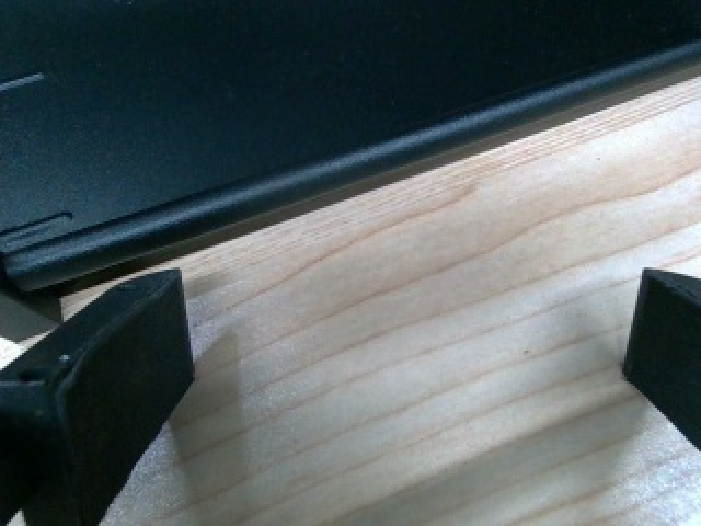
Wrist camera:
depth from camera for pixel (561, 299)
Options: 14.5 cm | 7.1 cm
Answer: 14.5 cm
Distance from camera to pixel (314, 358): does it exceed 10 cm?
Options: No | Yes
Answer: Yes
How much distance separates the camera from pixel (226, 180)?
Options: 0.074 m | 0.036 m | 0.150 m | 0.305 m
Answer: 0.150 m
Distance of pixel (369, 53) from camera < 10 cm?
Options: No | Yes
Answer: No
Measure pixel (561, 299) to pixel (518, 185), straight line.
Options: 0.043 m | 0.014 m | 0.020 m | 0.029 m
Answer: 0.043 m
